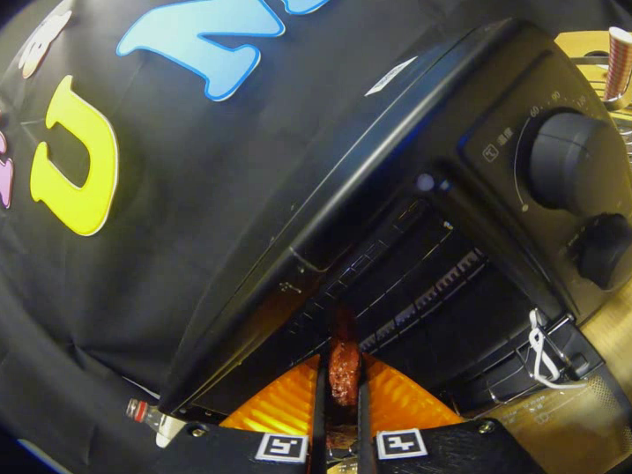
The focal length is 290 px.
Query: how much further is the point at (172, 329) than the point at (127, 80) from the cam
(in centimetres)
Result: 21.7
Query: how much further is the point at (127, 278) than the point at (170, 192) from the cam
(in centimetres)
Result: 7.7
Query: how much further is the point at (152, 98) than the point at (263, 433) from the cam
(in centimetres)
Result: 27.5
